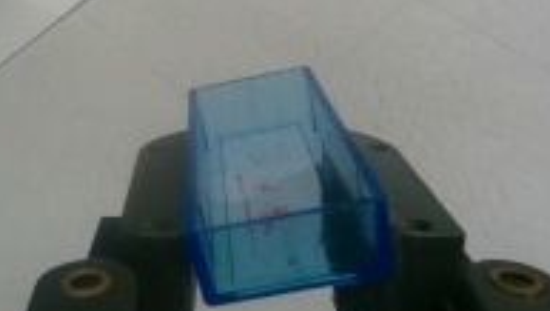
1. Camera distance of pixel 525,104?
about 216 mm
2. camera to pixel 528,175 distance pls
about 202 mm
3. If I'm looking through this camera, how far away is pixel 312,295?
about 181 mm
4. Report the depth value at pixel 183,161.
about 99 mm
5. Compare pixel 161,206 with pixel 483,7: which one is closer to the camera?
pixel 161,206
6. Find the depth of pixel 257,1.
about 240 mm
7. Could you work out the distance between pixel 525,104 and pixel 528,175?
about 27 mm
